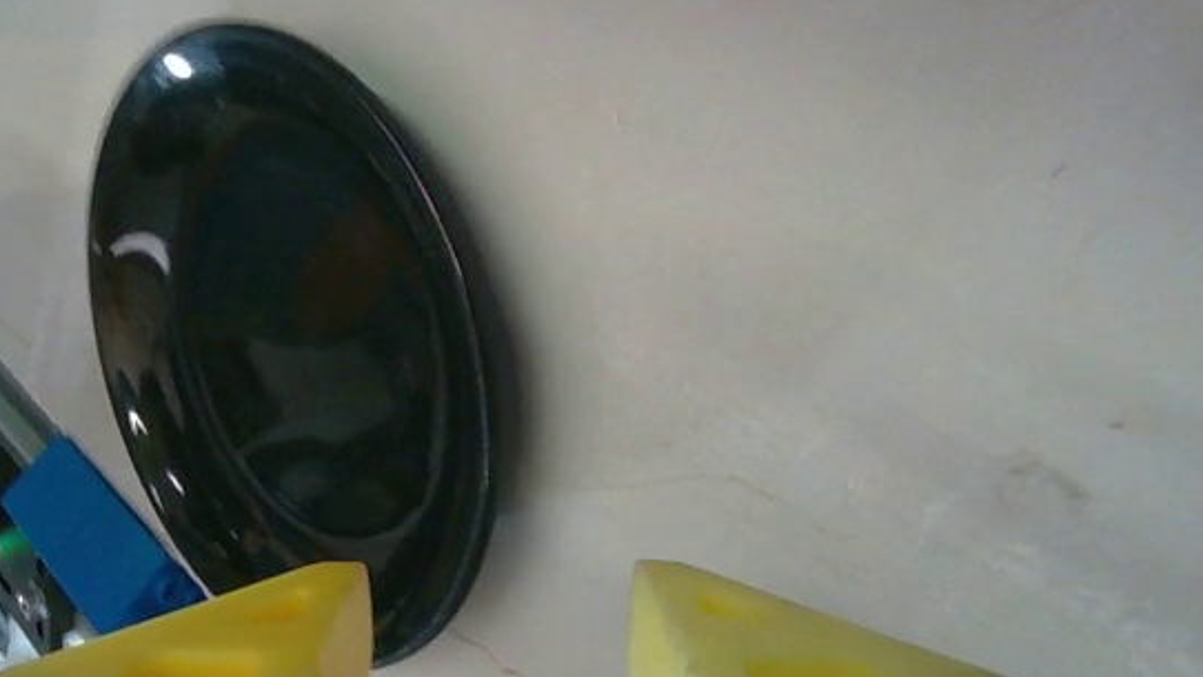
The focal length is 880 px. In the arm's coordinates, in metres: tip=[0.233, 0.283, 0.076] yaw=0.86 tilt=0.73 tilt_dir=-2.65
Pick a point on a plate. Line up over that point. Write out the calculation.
Plate: pixel (294, 338)
Going straight down, the gripper lands at: (744, 438)
Offset right in the picture ≈ -0.107 m
Offset up in the picture ≈ -0.001 m
Picture right, in the arm's axes = (cos(yaw), sin(yaw)) = (cos(0.86), sin(0.86)) = (0.652, 0.758)
Picture up, in the arm's axes = (-sin(yaw), cos(yaw)) = (-0.758, 0.652)
Move = offset right × picture right + offset up × picture up = -0.107 × (0.652, 0.758) + (-0.001) × (-0.758, 0.652) = (-0.069, -0.082) m
Goal = tip + move = (0.233, 0.283) + (-0.069, -0.082) = (0.164, 0.201) m
Length of the move = √((-0.069)² + (-0.082)²) = 0.107 m
Lined up to begin with (within 0.02 m)? 0.107 ≥ 0.02, so no
